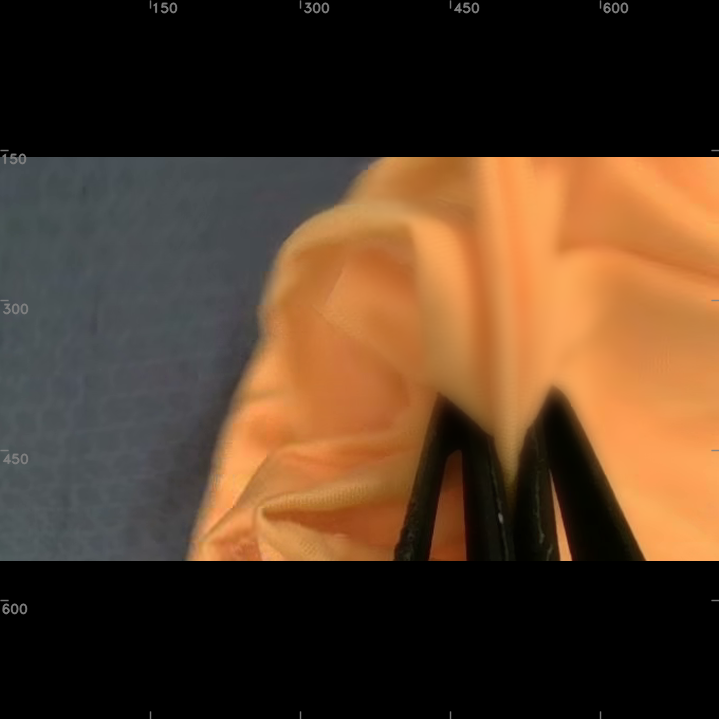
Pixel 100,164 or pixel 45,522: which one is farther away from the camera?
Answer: pixel 45,522
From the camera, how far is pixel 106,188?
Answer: 6.7 inches
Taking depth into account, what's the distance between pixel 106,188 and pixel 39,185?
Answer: 0.6 inches
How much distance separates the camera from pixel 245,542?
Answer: 6.0 inches
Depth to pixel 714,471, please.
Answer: 5.6 inches
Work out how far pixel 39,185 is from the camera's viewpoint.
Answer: 6.7 inches
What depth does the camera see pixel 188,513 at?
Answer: 7.4 inches
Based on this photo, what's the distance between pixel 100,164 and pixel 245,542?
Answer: 3.6 inches
